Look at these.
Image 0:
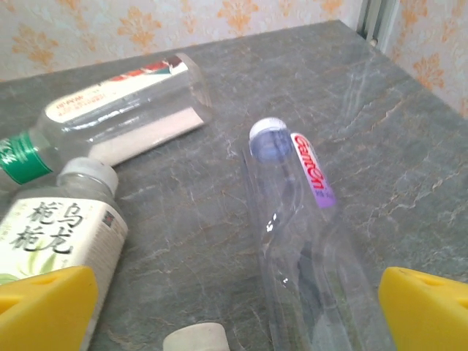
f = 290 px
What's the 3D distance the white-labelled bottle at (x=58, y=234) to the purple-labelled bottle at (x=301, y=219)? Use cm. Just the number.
16
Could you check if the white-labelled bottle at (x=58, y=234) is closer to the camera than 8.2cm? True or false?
false
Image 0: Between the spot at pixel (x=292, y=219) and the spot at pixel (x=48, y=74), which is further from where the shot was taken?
spot at pixel (x=48, y=74)
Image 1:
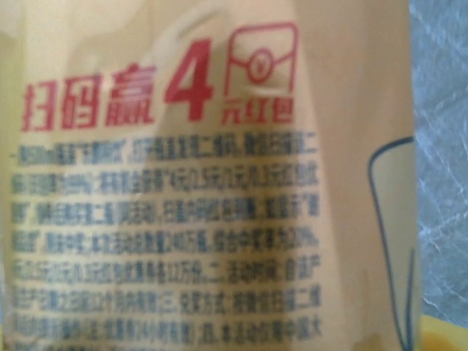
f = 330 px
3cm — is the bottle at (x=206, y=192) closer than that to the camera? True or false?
false
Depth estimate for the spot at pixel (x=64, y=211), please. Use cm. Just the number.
6
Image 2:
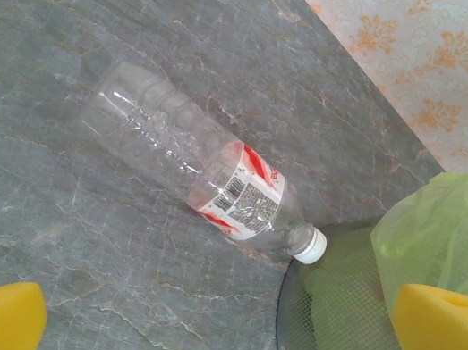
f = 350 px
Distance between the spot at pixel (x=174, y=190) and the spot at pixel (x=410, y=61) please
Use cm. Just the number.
36
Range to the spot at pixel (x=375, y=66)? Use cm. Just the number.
48
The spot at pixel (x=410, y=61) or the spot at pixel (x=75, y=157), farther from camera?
spot at pixel (x=410, y=61)
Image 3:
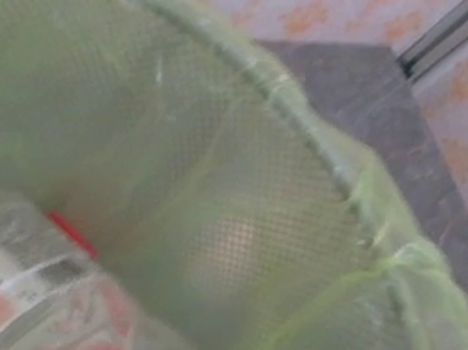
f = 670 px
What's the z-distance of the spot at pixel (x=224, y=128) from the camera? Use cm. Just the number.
23
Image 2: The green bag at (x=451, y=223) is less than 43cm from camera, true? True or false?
true
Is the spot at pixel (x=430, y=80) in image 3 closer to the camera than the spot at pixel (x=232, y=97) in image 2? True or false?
false
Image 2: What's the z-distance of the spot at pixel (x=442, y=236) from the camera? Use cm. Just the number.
22
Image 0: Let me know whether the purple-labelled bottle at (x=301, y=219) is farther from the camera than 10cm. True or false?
true
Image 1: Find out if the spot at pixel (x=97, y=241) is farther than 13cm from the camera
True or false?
false
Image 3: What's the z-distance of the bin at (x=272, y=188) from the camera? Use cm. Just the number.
23
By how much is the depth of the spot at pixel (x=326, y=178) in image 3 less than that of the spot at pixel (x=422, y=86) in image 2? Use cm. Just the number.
25
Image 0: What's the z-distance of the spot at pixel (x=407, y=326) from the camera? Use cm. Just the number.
8
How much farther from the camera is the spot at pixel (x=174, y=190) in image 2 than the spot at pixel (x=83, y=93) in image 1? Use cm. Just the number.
21
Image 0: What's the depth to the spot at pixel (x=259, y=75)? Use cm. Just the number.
35
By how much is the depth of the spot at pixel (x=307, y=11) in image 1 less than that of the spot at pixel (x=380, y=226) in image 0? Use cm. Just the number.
15
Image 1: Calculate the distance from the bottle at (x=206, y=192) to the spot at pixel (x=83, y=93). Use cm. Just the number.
3
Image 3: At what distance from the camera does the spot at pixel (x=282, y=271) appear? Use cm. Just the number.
24
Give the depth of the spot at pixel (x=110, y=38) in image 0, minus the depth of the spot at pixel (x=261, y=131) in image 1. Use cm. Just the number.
34
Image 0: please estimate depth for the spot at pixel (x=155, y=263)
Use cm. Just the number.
20
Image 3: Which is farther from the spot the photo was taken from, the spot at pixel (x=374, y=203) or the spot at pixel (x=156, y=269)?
spot at pixel (x=156, y=269)
